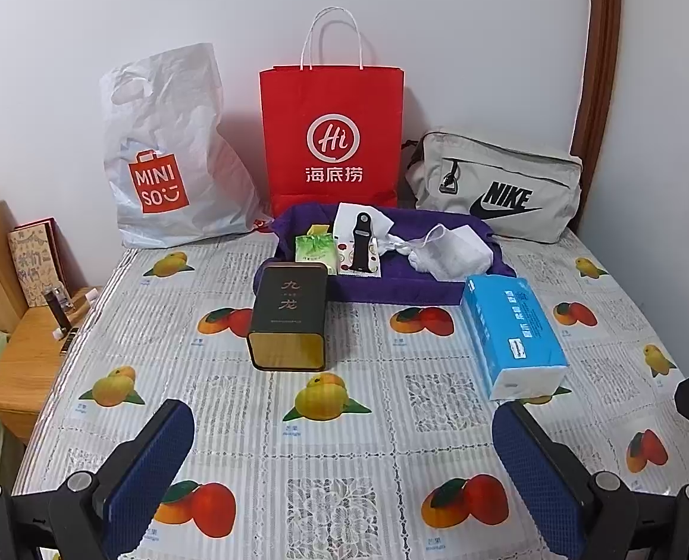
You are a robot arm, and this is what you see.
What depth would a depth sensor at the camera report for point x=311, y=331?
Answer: 35.9 centimeters
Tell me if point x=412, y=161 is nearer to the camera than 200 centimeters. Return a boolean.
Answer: True
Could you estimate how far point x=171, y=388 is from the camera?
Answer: 36.4 centimeters
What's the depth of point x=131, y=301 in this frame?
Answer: 47.3 centimeters
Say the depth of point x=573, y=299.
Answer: 50.7 centimeters
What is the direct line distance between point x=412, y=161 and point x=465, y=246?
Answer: 24.6 centimeters
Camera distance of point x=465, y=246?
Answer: 53.1 centimeters
